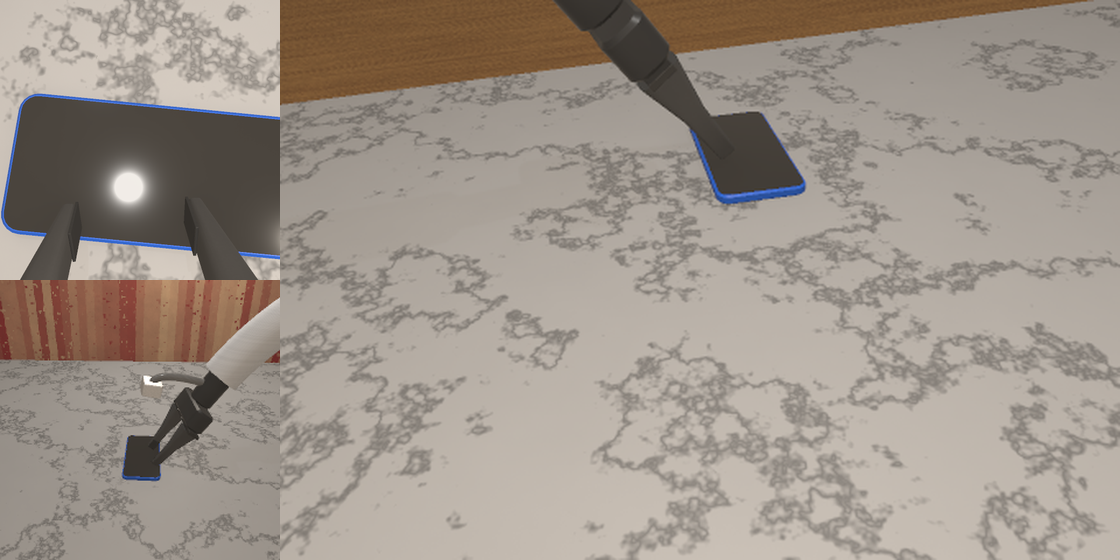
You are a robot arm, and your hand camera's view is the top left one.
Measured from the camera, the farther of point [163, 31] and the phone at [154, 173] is point [163, 31].
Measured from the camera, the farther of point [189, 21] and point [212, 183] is point [189, 21].
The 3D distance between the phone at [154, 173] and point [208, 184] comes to 27 millimetres.
